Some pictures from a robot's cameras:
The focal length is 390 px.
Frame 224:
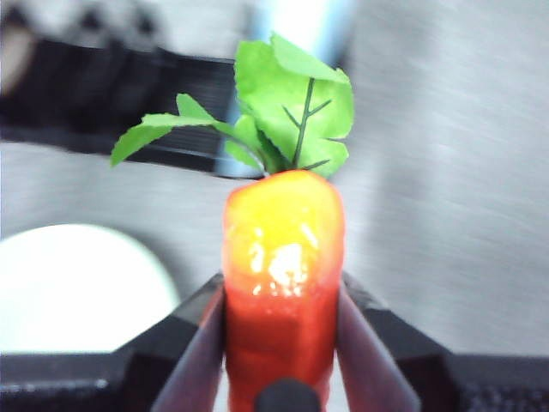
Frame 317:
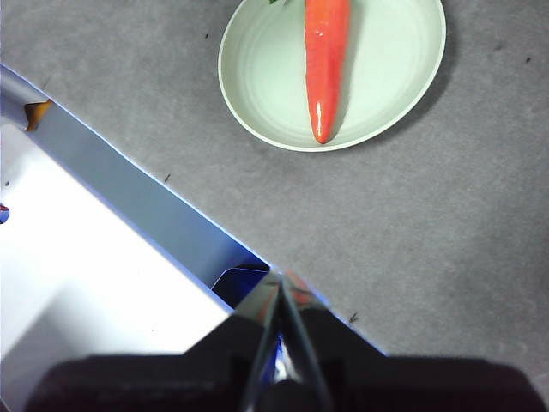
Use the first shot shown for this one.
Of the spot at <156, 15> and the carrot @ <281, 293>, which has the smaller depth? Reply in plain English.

Of the spot at <156, 15> and the carrot @ <281, 293>, nearest the camera position is the carrot @ <281, 293>.

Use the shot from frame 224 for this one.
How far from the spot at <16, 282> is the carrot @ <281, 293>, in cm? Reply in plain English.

The segment joining the carrot @ <281, 293> and the spot at <16, 282> has a length of 29.2 cm.

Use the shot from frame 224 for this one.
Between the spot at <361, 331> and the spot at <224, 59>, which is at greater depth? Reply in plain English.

As for the spot at <361, 331> and the spot at <224, 59>, the farther away is the spot at <224, 59>.

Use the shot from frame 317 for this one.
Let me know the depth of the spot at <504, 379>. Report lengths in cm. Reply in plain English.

The spot at <504, 379> sits 5.5 cm from the camera.

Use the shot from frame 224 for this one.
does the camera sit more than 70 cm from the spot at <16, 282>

No

